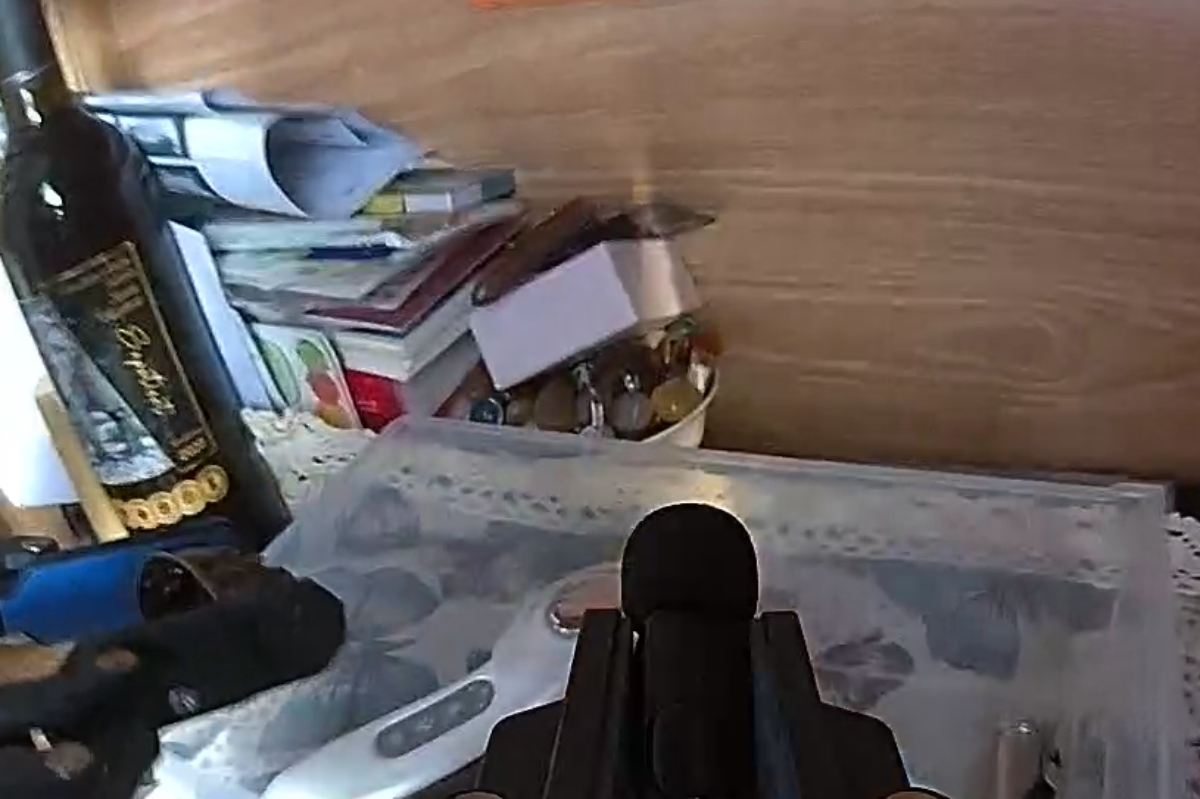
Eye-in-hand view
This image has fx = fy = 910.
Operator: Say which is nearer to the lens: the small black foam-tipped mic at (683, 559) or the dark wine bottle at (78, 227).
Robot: The small black foam-tipped mic.
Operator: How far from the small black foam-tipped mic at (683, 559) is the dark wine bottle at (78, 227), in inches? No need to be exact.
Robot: Approximately 11 in.
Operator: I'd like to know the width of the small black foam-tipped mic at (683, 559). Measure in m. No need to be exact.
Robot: Approximately 0.02 m.
